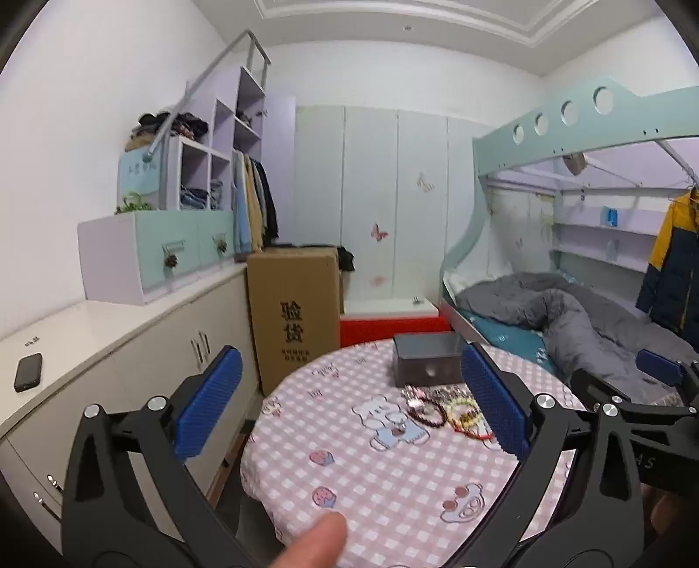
Query: Distance of the point at (366, 305) from the lens? (in meters) Roughly is fine. Use a full sentence.
Result: The distance between the camera and the point at (366, 305) comes out to 1.9 meters.
Query: Which is nearest the camera out of the point at (386, 292) and the point at (256, 143)? Use a full sentence.
Result: In this photo, of the point at (386, 292) and the point at (256, 143), the one closer to the camera is the point at (256, 143).
Query: Report the depth value at the point at (271, 167). (in meters) Roughly is fine. Use a full sentence.
Result: Seen from the camera, the point at (271, 167) lies at a depth of 1.7 meters.
Query: If you measured straight from the point at (366, 305) to the point at (205, 122) with a ruler, what would you get? (in meters) Roughly is fine. Use a full sentence.
Result: The real-world distance between the point at (366, 305) and the point at (205, 122) is approximately 1.5 meters.
